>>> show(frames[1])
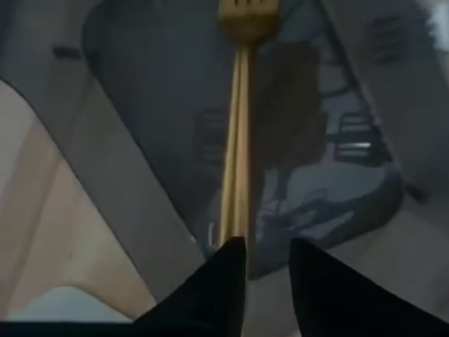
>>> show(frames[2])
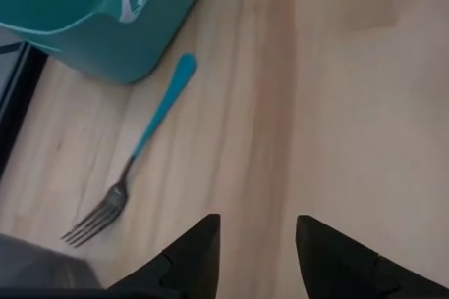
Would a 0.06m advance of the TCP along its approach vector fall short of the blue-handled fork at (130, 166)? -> yes
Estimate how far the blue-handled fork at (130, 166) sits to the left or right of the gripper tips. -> left by 0.091m
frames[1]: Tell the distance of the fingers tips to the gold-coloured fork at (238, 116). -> approximately 0.075m
